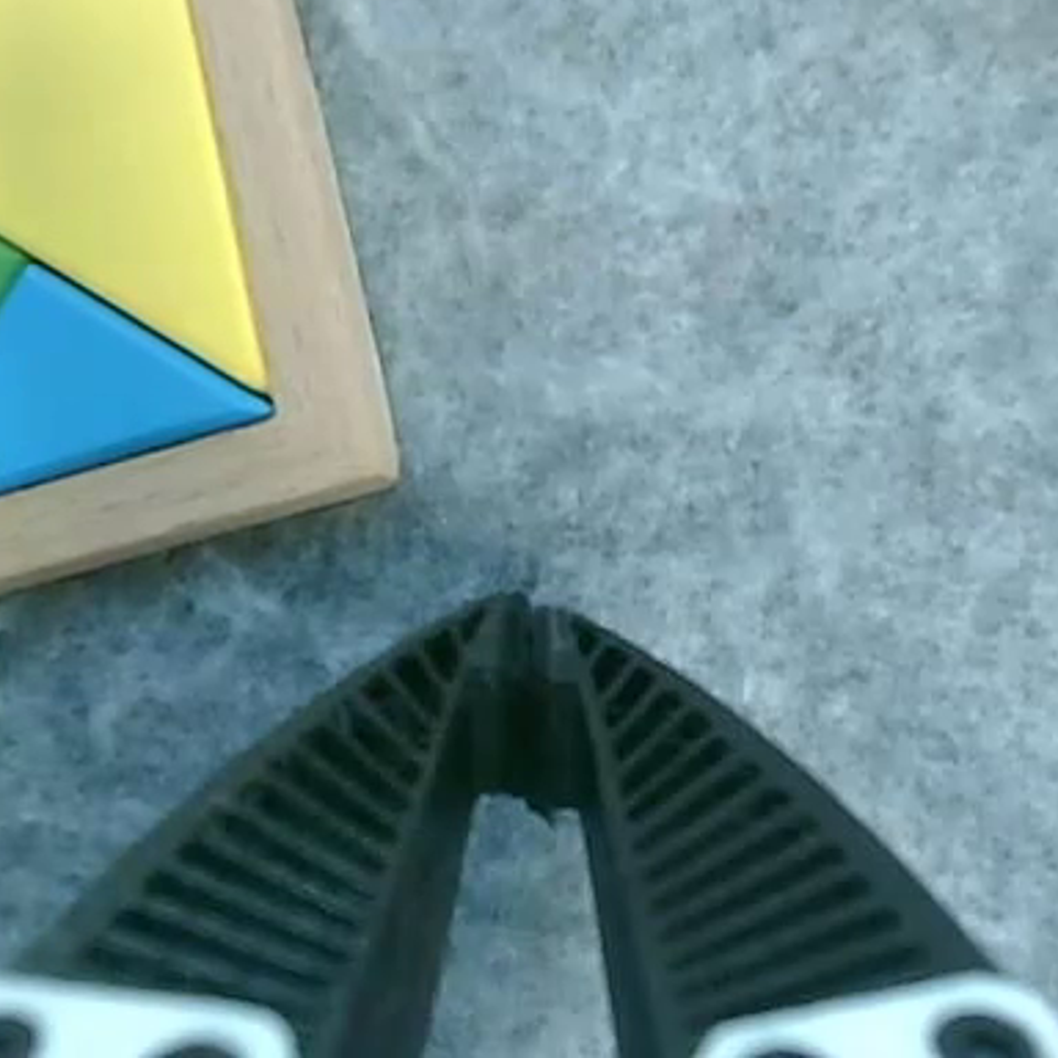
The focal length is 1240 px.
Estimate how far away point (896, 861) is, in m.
0.09
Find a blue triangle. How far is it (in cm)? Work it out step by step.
Position in the image: (67, 389)
Opposite edges: (18, 278), (74, 471)
Span in pixels = √((74 − 18)² + (471 − 278)²) = 201 px
Real span ≈ 2.3 cm
Depth = focal length × real span / span in pixels = 1240 × 2.3 / 201 = 14.2 cm
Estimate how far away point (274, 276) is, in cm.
13.6
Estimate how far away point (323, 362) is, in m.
0.13
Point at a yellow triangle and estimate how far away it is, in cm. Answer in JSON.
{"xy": [17, 73], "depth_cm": 14.1}
